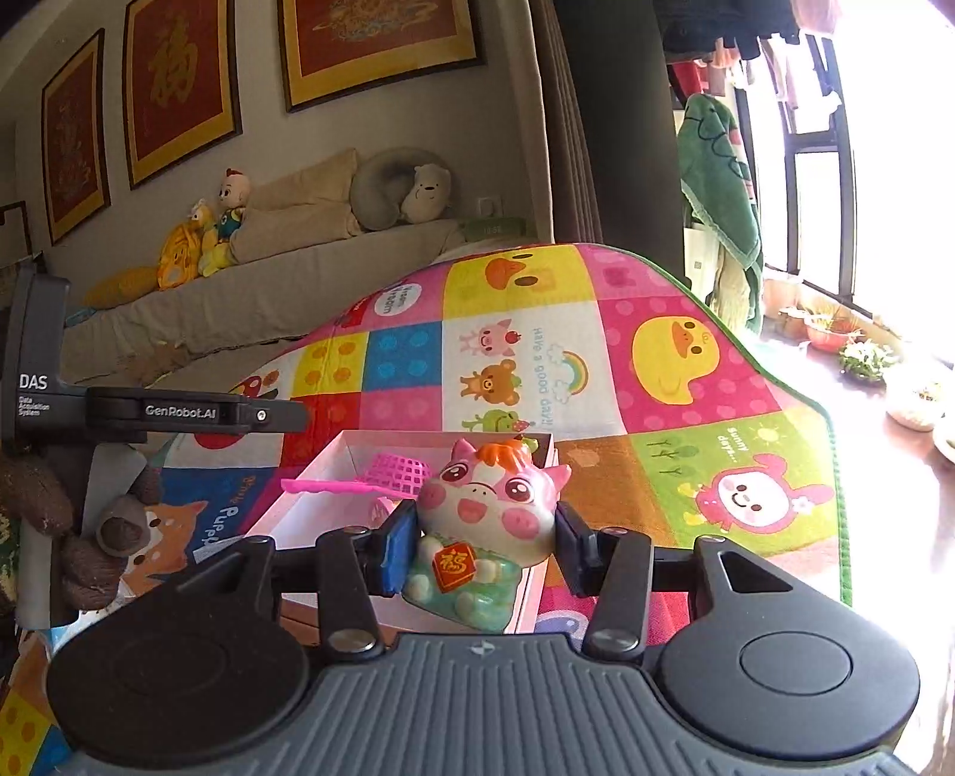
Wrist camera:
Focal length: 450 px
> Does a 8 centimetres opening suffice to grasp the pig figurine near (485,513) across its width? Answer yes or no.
Yes
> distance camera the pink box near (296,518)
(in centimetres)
33.4
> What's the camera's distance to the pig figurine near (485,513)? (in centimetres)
12.5
